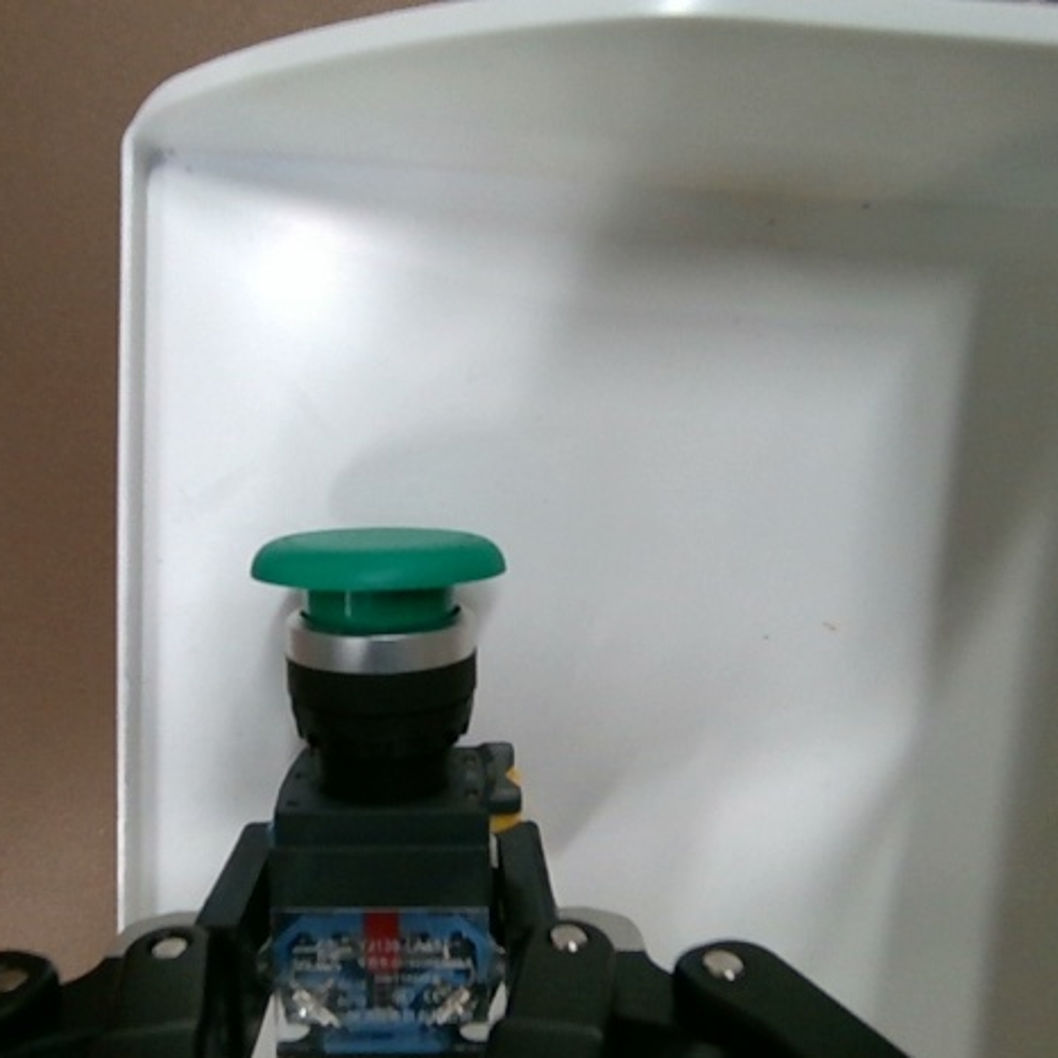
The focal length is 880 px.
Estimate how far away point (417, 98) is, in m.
0.154
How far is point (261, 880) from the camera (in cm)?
13.9
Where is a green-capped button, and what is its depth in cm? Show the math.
Position in the image: (368, 578)
Endpoints: (261, 582), (472, 582)
Apparent size = 472 − 261 = 211 px
Real size ≈ 3.4 cm
Distance from the camera = focal length × real size ÷ apparent size = 880 × 3.4 ÷ 211 = 14.2 cm
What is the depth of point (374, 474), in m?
0.200
